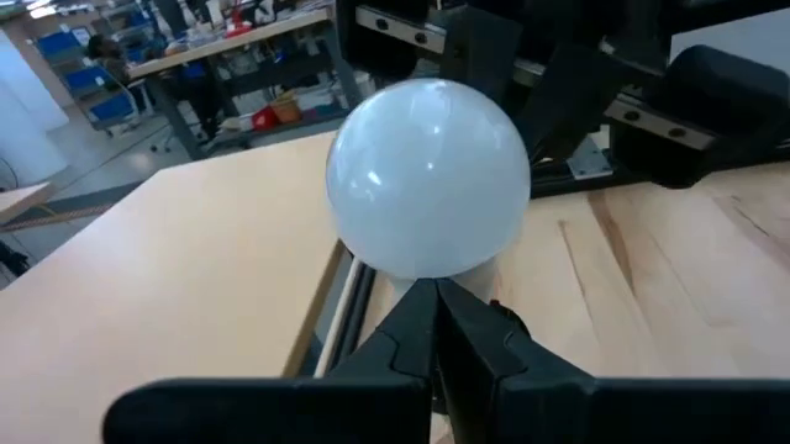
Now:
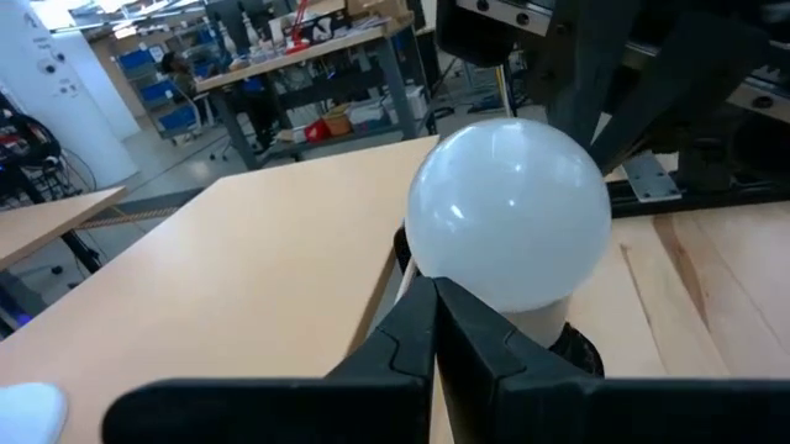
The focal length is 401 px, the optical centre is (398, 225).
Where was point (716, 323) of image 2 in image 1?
[642, 290]
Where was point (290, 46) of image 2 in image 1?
[231, 29]
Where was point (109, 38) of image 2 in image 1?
[23, 18]
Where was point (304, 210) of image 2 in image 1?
[250, 200]
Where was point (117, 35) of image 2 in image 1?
[33, 14]
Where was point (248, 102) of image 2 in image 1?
[190, 90]
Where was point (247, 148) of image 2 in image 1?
[191, 138]
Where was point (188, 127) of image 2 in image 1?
[124, 117]
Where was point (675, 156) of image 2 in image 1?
[608, 134]
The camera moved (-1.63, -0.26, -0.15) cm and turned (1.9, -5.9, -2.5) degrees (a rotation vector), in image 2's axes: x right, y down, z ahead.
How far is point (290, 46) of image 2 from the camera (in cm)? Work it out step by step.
Match in image 1: (231, 29)
Lens distortion: small
Corrected for the turn = (231, 29) rotated by (-1.9, 5.9, 2.5) degrees = (288, 46)
Parallax in x = 288 - 290 = -2 px, too small to triangulate
Estimated depth ≈ 219.5 cm
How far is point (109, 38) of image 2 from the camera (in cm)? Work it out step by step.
Match in image 1: (23, 18)
Lens distortion: small
Corrected for the turn = (23, 18) rotated by (-1.9, 5.9, 2.5) degrees = (107, 37)
Parallax in x = 107 - 109 = -2 px, too small to triangulate
Estimated depth ≈ 483.9 cm
